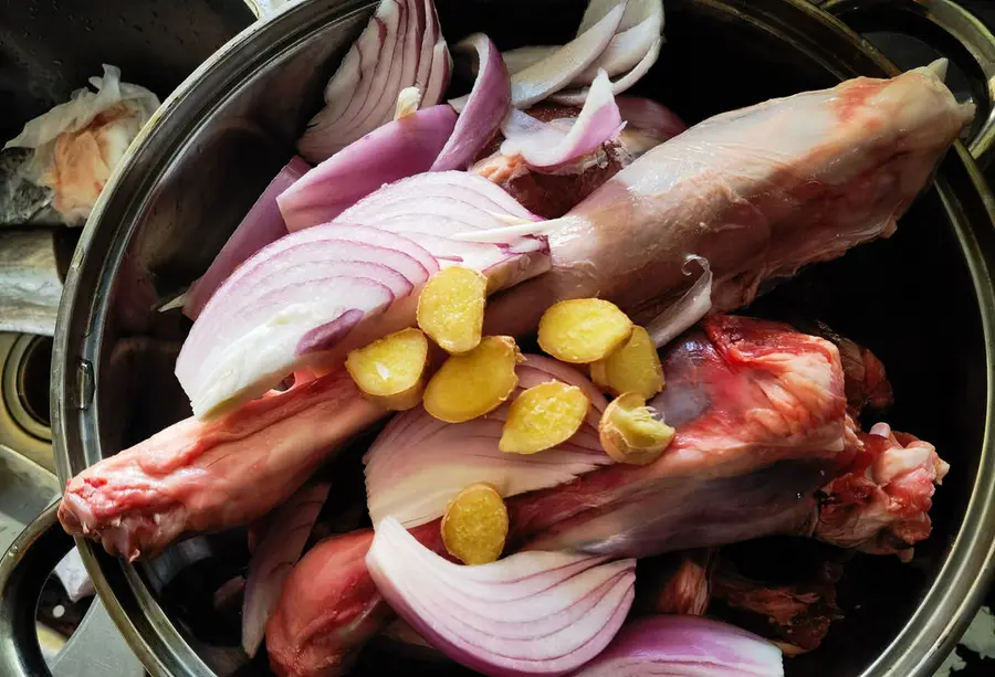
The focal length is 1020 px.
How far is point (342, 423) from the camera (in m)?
0.287
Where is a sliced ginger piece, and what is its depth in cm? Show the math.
Position in the image: (473, 381)
Endpoints: (430, 413), (517, 348)
Size in pixels = sqrt((517 - 430)^2 + (413 - 348)^2) = 109 px
Real size: about 3.0 cm
Depth = focal length * real size / size in pixels = 1020 * 3.0 / 109 = 28.1 cm
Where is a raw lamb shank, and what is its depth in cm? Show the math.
Position in the image: (687, 492)
Endpoints: (272, 619), (930, 447)
Size in pixels = sqrt((930 - 272)^2 + (619 - 447)^2) = 680 px
Real size: about 19.4 cm
Depth = focal length * real size / size in pixels = 1020 * 19.4 / 680 = 29.1 cm
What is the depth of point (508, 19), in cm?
35.2
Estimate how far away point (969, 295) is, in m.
0.314
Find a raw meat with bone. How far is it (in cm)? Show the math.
Position in the image: (617, 262)
Endpoints: (73, 533), (949, 96)
Size in pixels = sqrt((949 - 73)^2 + (533 - 96)^2) = 979 px
Real size: about 29.3 cm
Depth = focal length * real size / size in pixels = 1020 * 29.3 / 979 = 30.5 cm
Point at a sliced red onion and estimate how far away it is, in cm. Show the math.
Position in the image: (348, 284)
Endpoints: (176, 373), (511, 198)
Size in pixels = sqrt((511 - 176)^2 + (373 - 198)^2) = 378 px
Real size: about 10.5 cm
Depth = focal length * real size / size in pixels = 1020 * 10.5 / 378 = 28.3 cm
